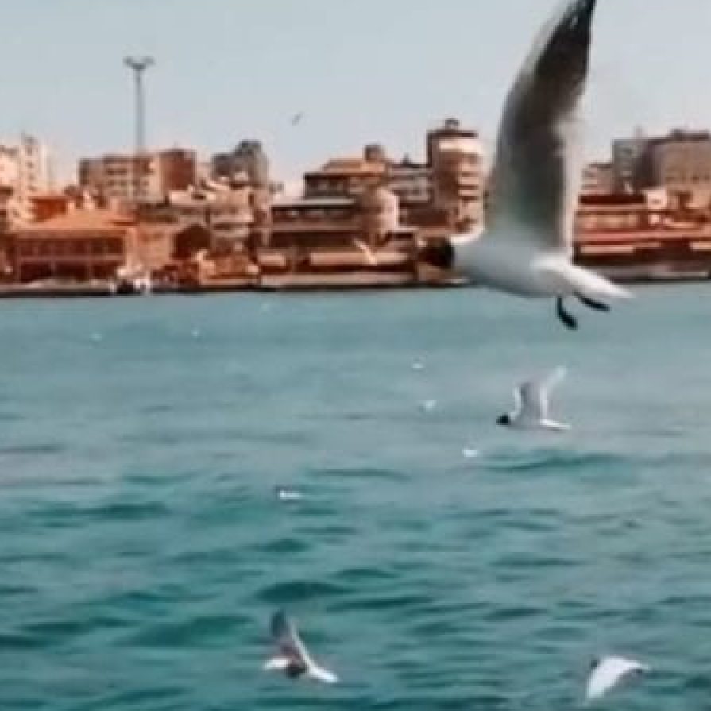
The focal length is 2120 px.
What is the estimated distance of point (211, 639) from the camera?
11069 millimetres

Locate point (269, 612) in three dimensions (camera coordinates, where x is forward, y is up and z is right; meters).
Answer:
(11.84, -1.44, -0.48)

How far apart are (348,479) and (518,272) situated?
13.9 meters

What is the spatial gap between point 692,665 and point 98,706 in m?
2.67

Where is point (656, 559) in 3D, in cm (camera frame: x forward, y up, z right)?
(1305, -126, 186)

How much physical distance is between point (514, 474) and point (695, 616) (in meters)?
7.82

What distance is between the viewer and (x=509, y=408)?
26.2 m

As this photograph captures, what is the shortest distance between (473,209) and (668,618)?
8676 millimetres

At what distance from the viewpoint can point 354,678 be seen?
9796 millimetres

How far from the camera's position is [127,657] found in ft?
34.7

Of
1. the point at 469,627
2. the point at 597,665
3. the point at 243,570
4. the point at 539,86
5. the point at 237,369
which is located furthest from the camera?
the point at 237,369

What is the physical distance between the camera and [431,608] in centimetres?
1168

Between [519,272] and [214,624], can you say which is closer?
[519,272]

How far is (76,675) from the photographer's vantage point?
33.4 ft

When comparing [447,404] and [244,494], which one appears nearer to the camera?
[244,494]

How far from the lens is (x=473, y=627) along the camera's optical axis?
11.0 m

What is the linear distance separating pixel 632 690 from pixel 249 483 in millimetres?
9806

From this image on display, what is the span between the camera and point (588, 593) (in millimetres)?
11992

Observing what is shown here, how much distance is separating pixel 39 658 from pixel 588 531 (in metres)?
5.17

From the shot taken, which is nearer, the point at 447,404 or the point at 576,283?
the point at 576,283

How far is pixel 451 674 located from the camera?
9.66 meters

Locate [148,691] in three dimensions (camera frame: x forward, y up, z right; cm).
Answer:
(965, -154, -95)

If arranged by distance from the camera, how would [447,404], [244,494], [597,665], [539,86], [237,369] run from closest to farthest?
[539,86], [597,665], [244,494], [447,404], [237,369]
